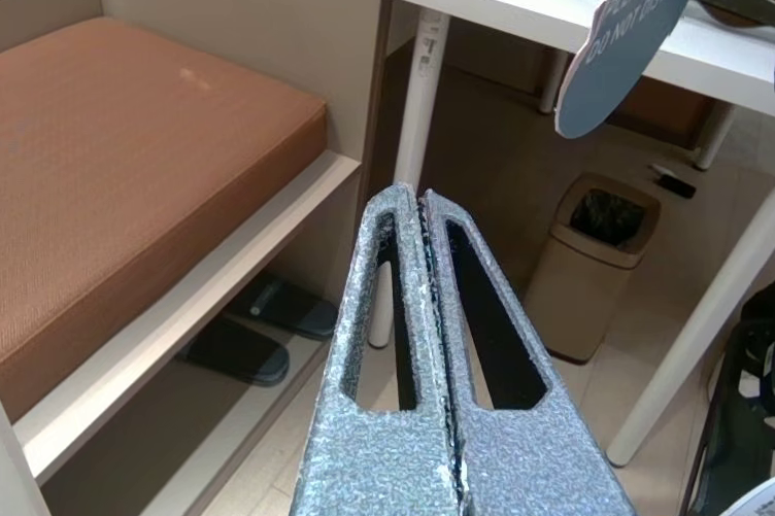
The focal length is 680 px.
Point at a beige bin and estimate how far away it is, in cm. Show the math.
Location: (585, 266)
Endpoints: (544, 247), (623, 285)
Span in the image = √((623 − 544)² + (285 − 247)²) = 88 px
Physical span ≈ 14.6 cm
Depth = focal length × physical span / span in the image = 680 × 14.6 / 88 = 112.8 cm
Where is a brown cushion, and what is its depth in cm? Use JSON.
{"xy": [95, 150], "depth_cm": 78.8}
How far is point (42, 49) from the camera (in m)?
0.955
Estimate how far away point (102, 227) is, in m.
0.694
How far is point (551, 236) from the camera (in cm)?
115.0
